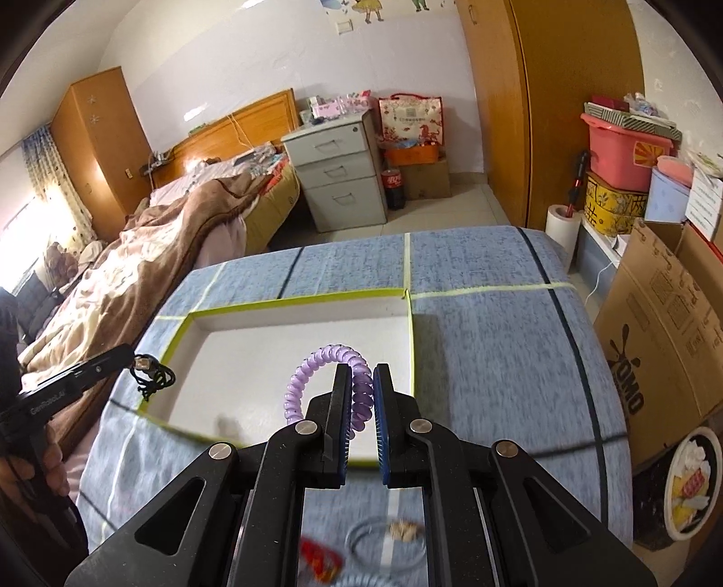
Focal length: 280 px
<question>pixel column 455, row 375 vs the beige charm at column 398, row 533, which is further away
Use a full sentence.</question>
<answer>Of the two, pixel column 455, row 375 and the beige charm at column 398, row 533, the farther is pixel column 455, row 375.</answer>
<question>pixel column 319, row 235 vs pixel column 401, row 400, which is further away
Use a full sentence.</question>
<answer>Of the two, pixel column 319, row 235 and pixel column 401, row 400, the farther is pixel column 319, row 235.</answer>
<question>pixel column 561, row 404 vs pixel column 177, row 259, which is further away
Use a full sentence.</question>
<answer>Of the two, pixel column 561, row 404 and pixel column 177, row 259, the farther is pixel column 177, row 259.</answer>
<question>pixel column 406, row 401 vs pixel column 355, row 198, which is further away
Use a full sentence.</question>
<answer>Of the two, pixel column 406, row 401 and pixel column 355, row 198, the farther is pixel column 355, row 198.</answer>
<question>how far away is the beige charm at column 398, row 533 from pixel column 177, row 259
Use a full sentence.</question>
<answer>The distance from pixel column 177, row 259 to the beige charm at column 398, row 533 is 822 mm.</answer>
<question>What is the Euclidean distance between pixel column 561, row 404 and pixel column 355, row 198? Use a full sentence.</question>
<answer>The straight-line distance between pixel column 561, row 404 and pixel column 355, row 198 is 1317 mm.</answer>
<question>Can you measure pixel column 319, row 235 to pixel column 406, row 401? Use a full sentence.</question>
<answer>A string stretched from pixel column 319, row 235 to pixel column 406, row 401 would measure 1462 mm.</answer>
